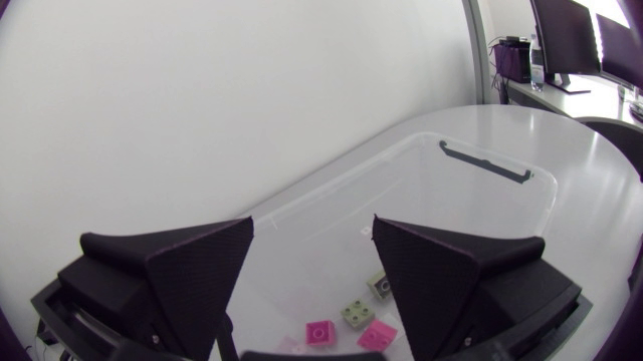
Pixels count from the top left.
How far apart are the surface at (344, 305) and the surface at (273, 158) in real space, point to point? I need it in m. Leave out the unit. 0.393
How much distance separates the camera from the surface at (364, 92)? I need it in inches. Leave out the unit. 26.1
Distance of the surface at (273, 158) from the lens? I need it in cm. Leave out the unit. 56.8
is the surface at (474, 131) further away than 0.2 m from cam yes
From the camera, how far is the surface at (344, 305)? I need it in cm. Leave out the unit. 26.0
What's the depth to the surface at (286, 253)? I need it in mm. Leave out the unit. 214
